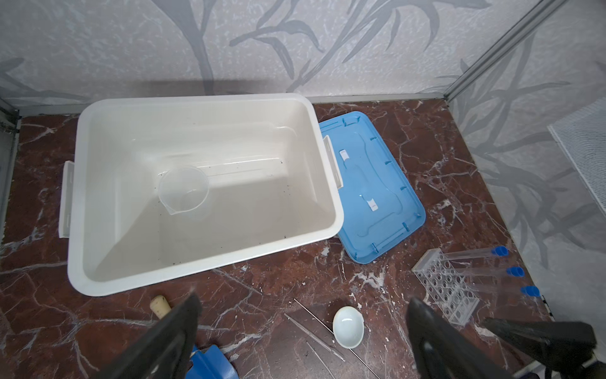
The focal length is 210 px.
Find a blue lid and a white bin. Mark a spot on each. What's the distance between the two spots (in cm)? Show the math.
Blue lid: pixel (383, 211), depth ≈ 53.1 cm
White bin: pixel (251, 138), depth ≈ 42.2 cm
Gap across the image ≈ 33.7 cm
Depth gap = 53.1 − 42.2 = 10.9 cm
Distance = √(gap across the image² + depth gap²) = √(33.7² + 10.9²) = 35.4 cm
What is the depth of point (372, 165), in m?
0.57
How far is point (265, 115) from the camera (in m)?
0.38
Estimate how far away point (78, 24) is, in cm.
34.5
